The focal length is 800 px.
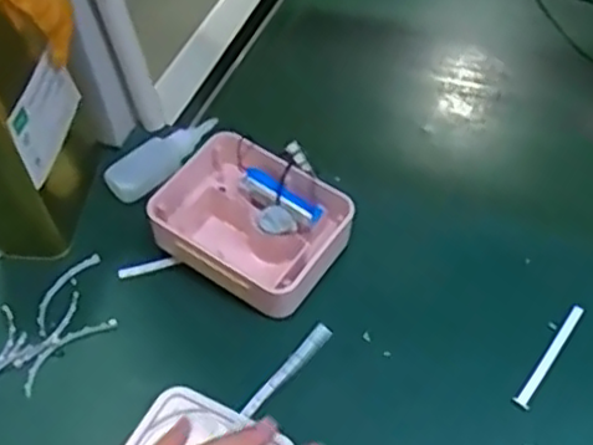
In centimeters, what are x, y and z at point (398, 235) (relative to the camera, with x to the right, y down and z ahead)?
(7.7, 1.0, 60.7)

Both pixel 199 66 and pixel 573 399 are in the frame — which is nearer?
pixel 573 399

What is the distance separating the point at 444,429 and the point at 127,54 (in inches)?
14.55

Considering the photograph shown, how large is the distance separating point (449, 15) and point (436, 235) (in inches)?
20.26

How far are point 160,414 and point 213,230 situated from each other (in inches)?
6.52

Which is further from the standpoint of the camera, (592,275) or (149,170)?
(149,170)

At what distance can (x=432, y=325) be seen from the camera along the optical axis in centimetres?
55.7

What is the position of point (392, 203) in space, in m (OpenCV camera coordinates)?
(0.076, -0.015, 0.633)

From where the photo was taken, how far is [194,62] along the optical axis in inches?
34.17

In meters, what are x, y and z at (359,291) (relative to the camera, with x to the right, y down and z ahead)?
(0.046, 0.050, 0.580)

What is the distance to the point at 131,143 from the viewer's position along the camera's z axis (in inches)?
27.04

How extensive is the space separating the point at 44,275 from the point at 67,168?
3.75 inches

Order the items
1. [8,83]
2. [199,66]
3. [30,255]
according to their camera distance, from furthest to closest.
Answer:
[199,66] → [30,255] → [8,83]

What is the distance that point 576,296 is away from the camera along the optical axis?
56.4cm

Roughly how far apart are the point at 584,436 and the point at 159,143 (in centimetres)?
38.7

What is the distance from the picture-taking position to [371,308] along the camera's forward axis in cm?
57.0

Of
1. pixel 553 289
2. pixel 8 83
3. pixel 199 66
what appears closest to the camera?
pixel 8 83

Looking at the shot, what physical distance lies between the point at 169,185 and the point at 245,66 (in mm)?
269

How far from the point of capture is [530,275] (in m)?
0.58

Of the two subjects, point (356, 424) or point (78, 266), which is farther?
point (78, 266)

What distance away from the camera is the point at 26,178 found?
0.56 metres

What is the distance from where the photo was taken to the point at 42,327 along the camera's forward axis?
1.907ft

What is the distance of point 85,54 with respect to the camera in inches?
23.98
